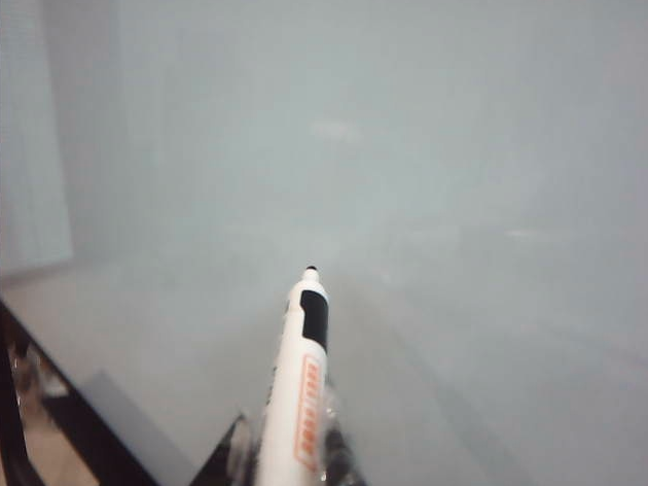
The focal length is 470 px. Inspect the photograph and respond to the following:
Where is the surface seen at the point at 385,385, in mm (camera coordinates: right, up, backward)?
(28, -65, -214)

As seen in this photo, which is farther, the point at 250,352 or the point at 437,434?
the point at 250,352

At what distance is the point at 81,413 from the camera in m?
0.51

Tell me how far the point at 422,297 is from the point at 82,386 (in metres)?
0.44

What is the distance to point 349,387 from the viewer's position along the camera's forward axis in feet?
0.75

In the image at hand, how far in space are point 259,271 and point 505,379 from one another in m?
0.14

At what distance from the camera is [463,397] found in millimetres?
189

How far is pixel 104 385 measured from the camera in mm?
457

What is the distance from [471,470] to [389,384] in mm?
47

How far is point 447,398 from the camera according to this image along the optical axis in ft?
0.64

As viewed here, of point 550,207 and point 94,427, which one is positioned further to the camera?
point 94,427

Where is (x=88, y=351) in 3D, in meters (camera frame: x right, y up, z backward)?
(-0.231, -0.107, -0.466)

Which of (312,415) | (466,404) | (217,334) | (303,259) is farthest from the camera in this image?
(217,334)

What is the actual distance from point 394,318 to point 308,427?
0.11 m

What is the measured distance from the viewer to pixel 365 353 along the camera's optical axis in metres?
0.22

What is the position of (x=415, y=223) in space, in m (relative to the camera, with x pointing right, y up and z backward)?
(0.037, 0.008, -0.188)

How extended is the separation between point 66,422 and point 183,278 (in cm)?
30.2

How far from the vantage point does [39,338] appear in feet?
1.85

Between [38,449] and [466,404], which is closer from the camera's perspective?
[466,404]

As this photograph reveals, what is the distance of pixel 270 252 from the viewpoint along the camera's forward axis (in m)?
0.25

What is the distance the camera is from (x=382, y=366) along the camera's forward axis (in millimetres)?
213

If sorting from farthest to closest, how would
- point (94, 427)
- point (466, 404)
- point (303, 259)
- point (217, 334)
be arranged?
1. point (94, 427)
2. point (217, 334)
3. point (303, 259)
4. point (466, 404)

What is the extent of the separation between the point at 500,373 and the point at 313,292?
3.19 inches
